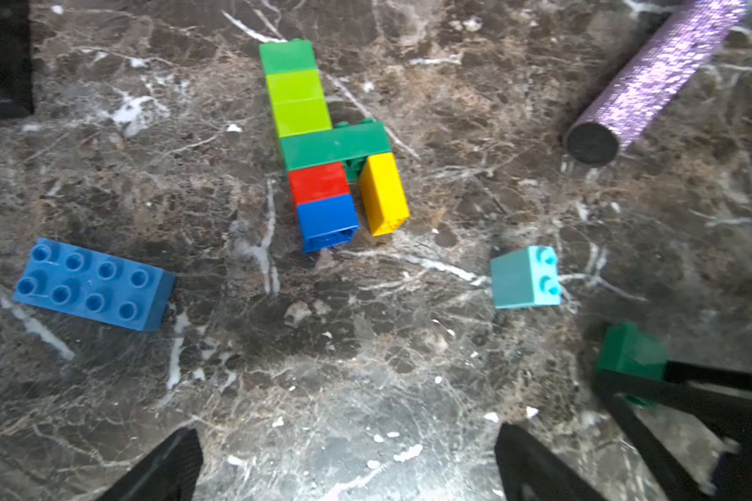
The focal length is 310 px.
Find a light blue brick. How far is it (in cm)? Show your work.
Pixel: (524, 280)
Endpoints: (491, 279), (557, 274)
Size in the image = sqrt((557 - 491)**2 + (279 - 274)**2) = 66 px
Physical size ~ 3.9 cm
Distance from the camera = focal length * physical size / size in the image = 310 * 3.9 / 66 = 18.3 cm
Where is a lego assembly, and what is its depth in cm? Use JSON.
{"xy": [330, 147], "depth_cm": 17.7}
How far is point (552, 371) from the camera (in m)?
0.21
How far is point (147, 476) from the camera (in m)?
0.07
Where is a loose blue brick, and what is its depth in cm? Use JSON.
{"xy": [94, 284], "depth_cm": 15.8}
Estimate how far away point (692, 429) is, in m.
0.21
